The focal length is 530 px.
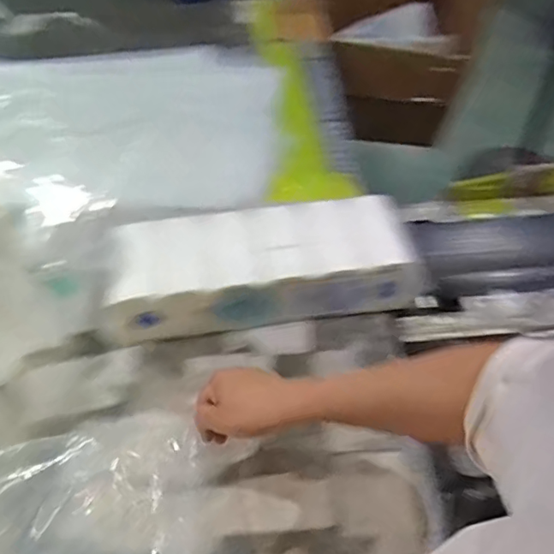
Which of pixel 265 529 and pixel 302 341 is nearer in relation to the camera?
pixel 265 529

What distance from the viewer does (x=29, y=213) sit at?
2.669 feet

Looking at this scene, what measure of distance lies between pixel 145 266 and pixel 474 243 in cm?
47.9

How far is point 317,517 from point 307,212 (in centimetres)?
37.8

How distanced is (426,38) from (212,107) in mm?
690

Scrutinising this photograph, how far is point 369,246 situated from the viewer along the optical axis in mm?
721

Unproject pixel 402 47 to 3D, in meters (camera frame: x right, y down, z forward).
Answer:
(0.324, -0.591, 1.367)

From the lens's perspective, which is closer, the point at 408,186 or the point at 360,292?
the point at 360,292

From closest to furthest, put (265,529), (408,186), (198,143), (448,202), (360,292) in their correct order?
(265,529) → (360,292) → (448,202) → (198,143) → (408,186)

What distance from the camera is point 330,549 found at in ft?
1.738

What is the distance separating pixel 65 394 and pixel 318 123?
0.655m

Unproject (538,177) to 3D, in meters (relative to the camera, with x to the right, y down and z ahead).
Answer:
(0.424, -0.161, 0.871)

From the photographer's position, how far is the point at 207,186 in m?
1.041

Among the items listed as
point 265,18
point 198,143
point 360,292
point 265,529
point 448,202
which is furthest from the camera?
point 265,18

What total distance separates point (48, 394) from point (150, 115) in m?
0.583

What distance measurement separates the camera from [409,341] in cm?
68.6

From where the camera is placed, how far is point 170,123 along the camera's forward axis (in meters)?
1.007

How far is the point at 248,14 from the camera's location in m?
1.378

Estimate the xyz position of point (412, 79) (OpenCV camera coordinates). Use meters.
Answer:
(0.345, -0.505, 1.358)

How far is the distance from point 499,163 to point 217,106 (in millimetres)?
1607

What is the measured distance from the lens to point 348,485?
0.571 m

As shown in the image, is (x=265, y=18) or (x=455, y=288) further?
(x=265, y=18)

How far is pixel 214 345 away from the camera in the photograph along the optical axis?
689 millimetres
